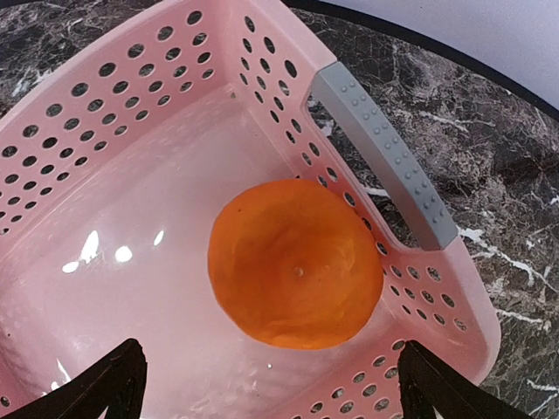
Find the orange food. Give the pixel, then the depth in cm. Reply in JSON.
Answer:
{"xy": [295, 262], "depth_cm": 11.9}

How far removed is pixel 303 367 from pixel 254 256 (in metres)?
0.094

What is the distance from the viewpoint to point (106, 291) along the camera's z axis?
0.159 m

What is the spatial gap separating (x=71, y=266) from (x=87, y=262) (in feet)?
0.044

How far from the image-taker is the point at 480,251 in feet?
0.613

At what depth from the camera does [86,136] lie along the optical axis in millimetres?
137

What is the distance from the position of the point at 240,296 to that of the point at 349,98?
86mm

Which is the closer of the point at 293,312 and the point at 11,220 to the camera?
the point at 293,312

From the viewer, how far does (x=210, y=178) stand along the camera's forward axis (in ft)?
0.558

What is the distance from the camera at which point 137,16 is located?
99mm

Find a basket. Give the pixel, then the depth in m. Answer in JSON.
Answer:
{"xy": [113, 96], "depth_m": 0.123}

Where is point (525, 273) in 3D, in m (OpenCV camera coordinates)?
(0.219, 0.055, 0.190)

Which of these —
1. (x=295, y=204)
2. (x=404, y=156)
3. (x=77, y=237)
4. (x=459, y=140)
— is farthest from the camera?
(x=459, y=140)

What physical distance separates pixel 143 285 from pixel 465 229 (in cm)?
22.1

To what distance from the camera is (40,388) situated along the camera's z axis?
145 millimetres

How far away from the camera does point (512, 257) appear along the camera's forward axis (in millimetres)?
190

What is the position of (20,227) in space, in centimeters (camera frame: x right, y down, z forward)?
(-16.4, 1.1, 14.8)

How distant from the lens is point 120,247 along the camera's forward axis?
0.162m
